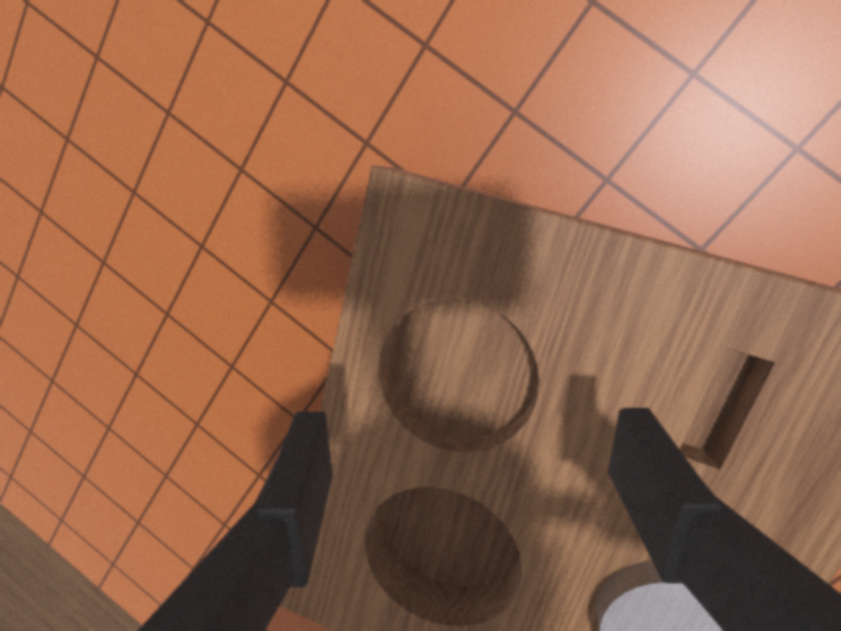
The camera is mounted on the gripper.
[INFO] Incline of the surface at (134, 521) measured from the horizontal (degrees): 0 deg
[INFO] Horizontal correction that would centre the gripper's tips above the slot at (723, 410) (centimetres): 5.9 cm
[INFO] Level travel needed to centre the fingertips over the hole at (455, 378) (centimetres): 1.0 cm
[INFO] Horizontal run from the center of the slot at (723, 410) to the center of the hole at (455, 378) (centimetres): 6.9 cm
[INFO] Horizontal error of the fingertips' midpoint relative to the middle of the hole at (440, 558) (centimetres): 6.3 cm
